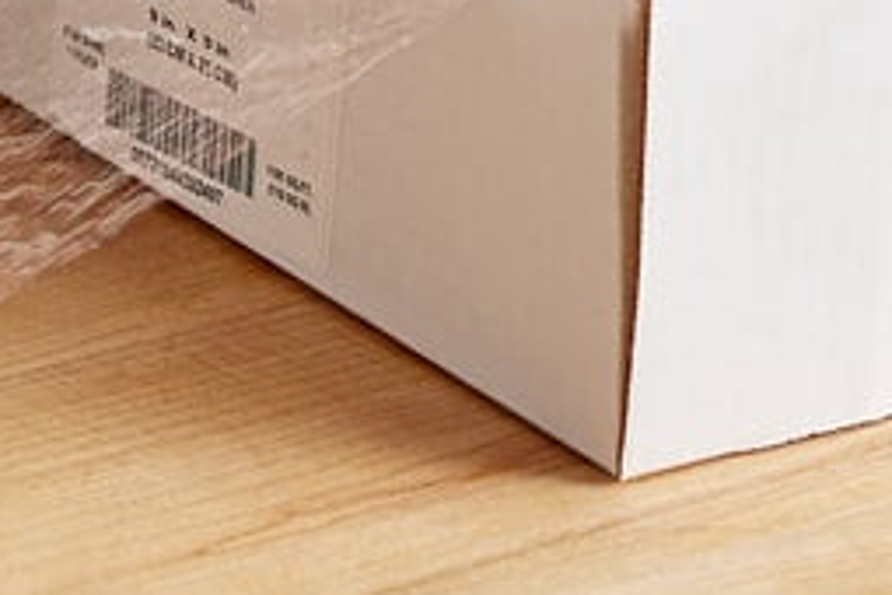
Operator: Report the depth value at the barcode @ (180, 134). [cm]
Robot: The camera is 114.9 cm from the barcode @ (180, 134).
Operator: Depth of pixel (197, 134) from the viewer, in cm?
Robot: 114.5 cm or so.
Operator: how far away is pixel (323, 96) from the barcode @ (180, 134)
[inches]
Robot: They're about 1.9 in apart.
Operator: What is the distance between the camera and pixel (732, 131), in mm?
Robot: 1040 mm, roughly.
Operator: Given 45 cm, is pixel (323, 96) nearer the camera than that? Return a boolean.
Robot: False
